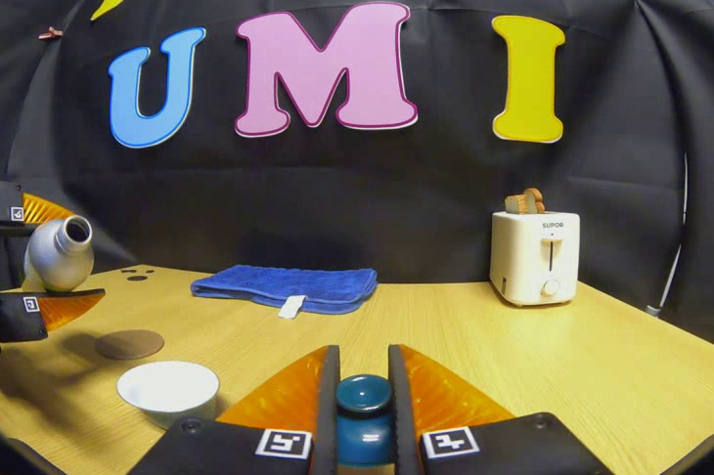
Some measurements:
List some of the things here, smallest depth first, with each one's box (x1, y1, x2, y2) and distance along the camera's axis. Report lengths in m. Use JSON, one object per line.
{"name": "white bowl", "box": [116, 361, 219, 428], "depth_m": 0.161}
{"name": "brown round coaster", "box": [95, 329, 164, 360], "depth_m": 0.289}
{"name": "white toaster", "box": [490, 211, 580, 306], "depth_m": 0.436}
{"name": "yellow letter", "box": [492, 16, 564, 143], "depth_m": 0.542}
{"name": "pink letter", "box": [236, 2, 418, 138], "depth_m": 0.549}
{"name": "blue towel", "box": [191, 265, 377, 314], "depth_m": 0.552}
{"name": "blue letter", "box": [109, 27, 206, 149], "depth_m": 0.613}

